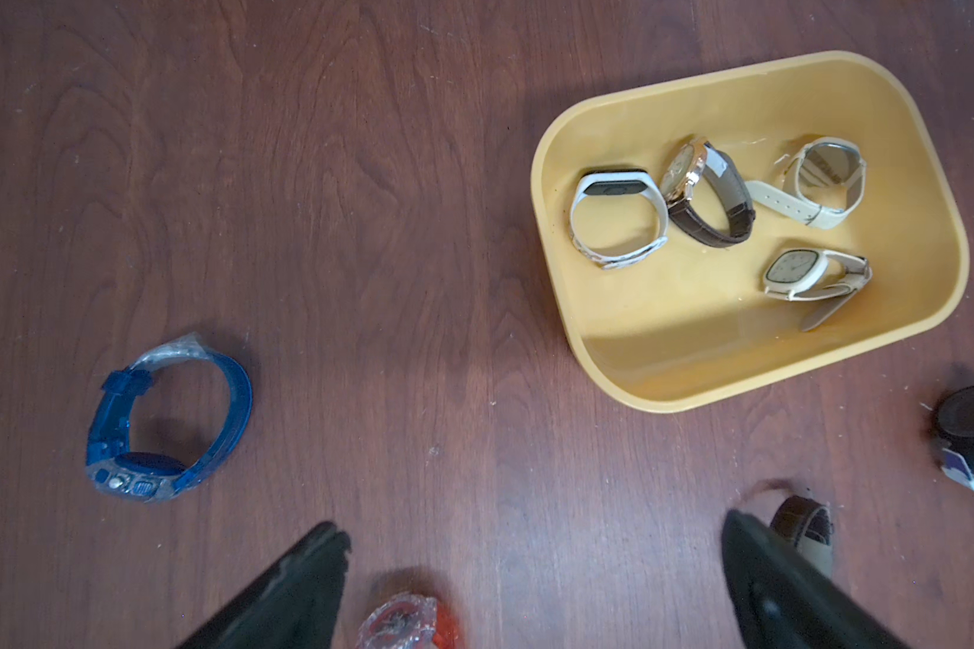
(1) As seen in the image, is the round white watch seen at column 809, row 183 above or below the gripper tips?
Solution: above
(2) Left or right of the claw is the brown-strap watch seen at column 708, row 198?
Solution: right
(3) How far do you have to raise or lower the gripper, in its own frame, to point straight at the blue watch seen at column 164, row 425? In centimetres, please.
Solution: down 8 cm
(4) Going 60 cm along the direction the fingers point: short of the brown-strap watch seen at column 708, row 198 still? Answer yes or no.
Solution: no
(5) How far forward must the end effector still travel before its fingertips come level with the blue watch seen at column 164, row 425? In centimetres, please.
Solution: approximately 11 cm
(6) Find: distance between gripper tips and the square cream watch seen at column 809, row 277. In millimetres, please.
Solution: approximately 242 mm
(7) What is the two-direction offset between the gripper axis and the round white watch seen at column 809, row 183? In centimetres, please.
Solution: right 20 cm; up 3 cm
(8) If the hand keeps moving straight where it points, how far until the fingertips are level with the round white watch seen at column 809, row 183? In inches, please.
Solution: approximately 9 in
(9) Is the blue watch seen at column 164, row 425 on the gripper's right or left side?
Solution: left
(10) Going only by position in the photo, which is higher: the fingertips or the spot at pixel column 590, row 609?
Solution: the fingertips
